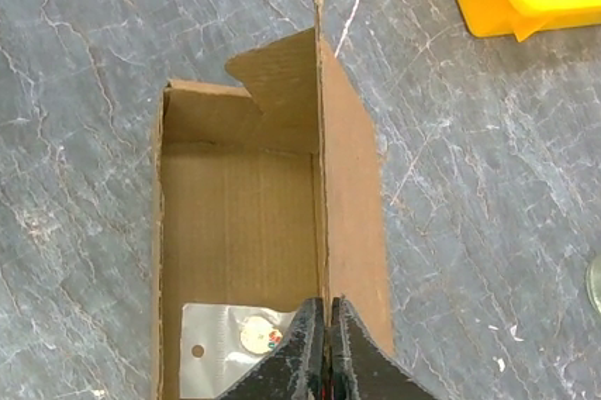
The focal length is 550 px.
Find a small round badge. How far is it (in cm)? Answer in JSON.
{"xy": [259, 337], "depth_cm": 27.4}
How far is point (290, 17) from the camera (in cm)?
33.1
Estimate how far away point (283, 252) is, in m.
0.294
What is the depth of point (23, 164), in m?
0.246
